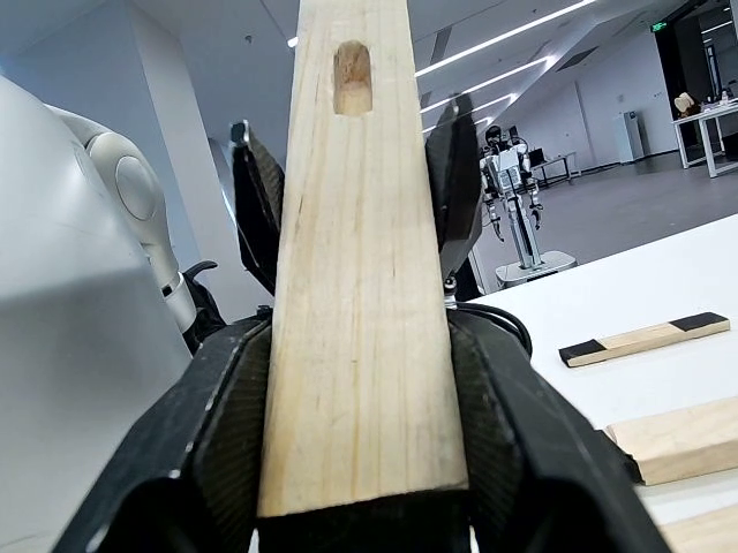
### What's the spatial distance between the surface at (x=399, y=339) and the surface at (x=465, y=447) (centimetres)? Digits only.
2.4

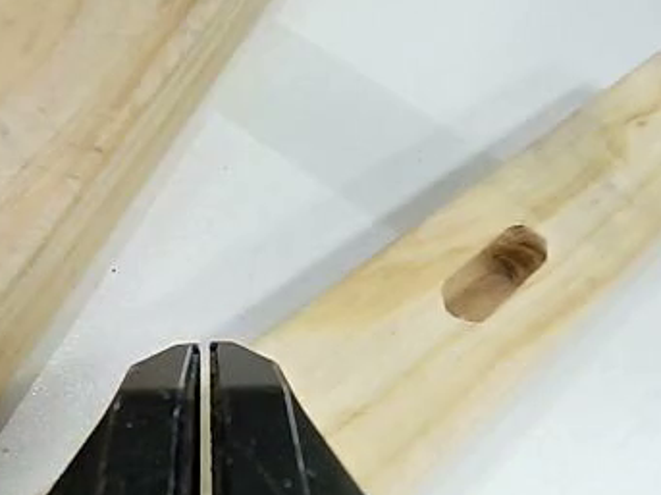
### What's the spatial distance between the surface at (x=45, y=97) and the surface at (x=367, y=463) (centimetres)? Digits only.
9.3

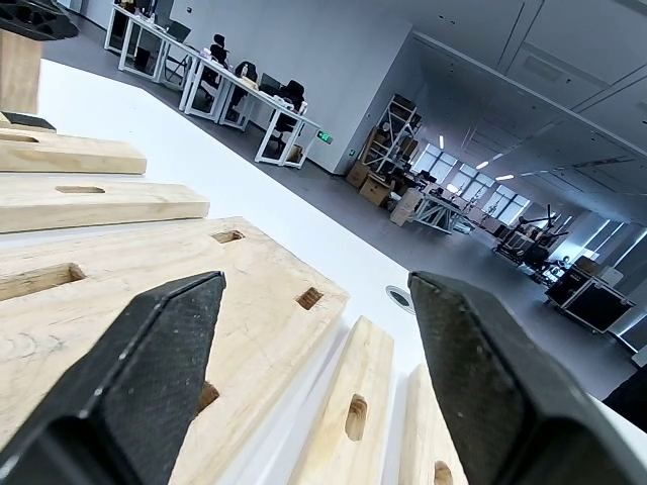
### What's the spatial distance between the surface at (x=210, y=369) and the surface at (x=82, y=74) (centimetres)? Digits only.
64.8

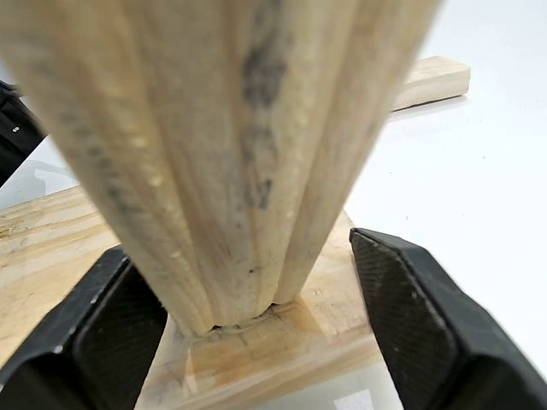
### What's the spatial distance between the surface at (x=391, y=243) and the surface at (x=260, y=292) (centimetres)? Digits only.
3.8

